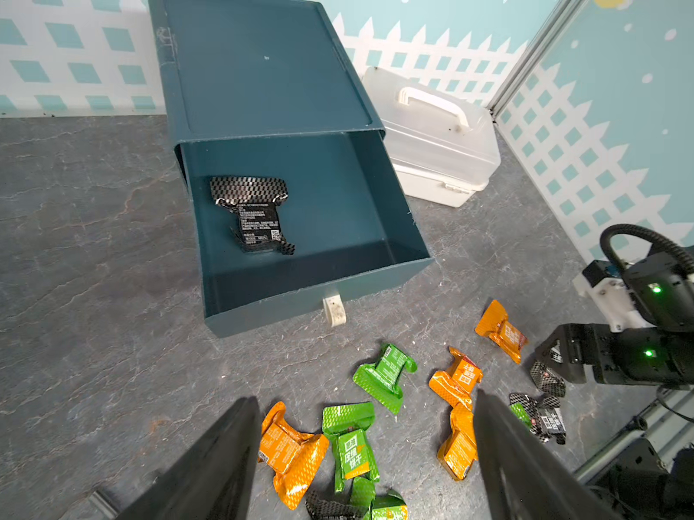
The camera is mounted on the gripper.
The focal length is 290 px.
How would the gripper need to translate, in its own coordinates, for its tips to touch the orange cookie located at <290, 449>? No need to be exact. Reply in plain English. Relative to the jaws and in their own frame, the orange cookie located at <290, 449> is 8 cm to the left, 24 cm down and 13 cm forward.
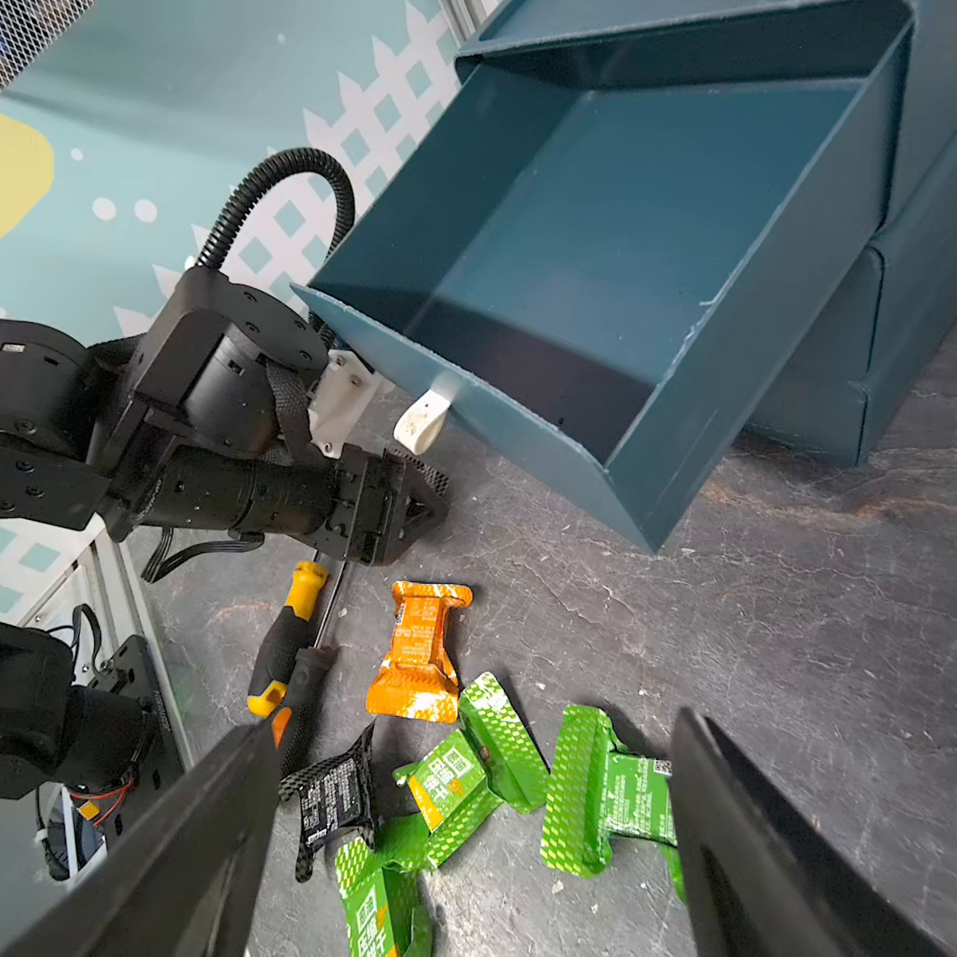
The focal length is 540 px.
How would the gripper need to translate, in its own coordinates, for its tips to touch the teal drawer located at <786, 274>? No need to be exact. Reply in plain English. Relative to the jaws and in their own frame, the teal drawer located at <786, 274> is 9 cm to the right, 6 cm up and 9 cm forward.
